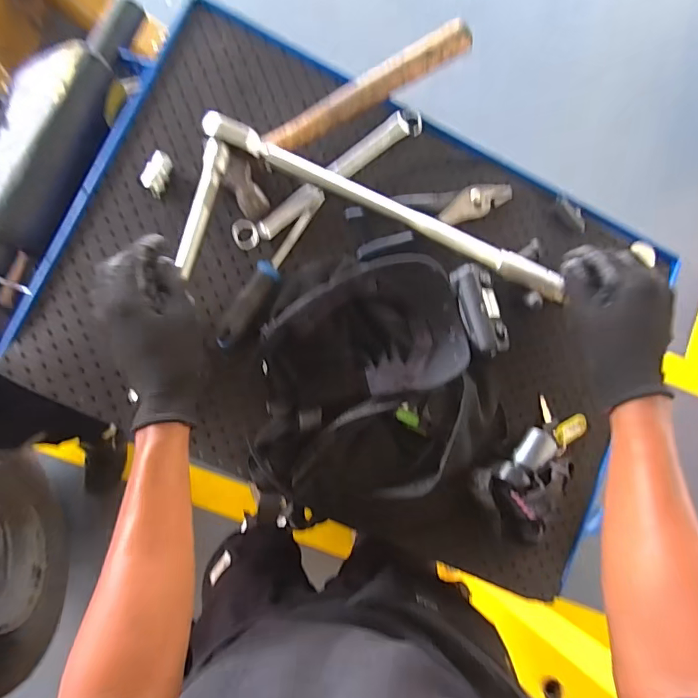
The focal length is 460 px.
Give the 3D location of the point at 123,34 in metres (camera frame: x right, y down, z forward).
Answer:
(-0.272, -0.376, 0.588)

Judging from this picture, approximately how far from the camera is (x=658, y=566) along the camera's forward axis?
387 millimetres

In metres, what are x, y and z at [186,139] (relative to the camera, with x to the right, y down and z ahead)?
(-0.185, -0.235, 0.545)

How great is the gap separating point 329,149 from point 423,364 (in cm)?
28.1

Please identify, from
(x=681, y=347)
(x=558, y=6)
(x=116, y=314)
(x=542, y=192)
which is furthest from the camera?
(x=558, y=6)

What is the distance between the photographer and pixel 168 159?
20.47 inches

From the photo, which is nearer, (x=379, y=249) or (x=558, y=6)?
(x=379, y=249)

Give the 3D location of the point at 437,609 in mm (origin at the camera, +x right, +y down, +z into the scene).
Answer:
(102, 304, 517)

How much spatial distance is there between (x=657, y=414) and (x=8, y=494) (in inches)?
55.09

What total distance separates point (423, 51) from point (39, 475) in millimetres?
1337

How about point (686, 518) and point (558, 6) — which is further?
point (558, 6)

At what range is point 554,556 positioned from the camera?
1.786 ft

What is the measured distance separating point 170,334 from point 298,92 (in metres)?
0.349

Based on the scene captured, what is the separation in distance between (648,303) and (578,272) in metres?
0.070

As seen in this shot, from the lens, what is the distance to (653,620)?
1.228 feet

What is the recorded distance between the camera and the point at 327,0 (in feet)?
6.099

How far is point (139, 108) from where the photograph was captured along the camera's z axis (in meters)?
0.536

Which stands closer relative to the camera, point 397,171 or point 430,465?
point 430,465

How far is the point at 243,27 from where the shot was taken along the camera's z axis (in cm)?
57.1

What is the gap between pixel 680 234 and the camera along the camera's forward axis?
1.879 meters

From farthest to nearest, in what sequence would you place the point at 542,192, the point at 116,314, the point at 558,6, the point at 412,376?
the point at 558,6, the point at 542,192, the point at 412,376, the point at 116,314

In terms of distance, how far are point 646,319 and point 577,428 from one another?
18.2 centimetres

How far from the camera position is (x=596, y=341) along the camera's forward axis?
449 mm
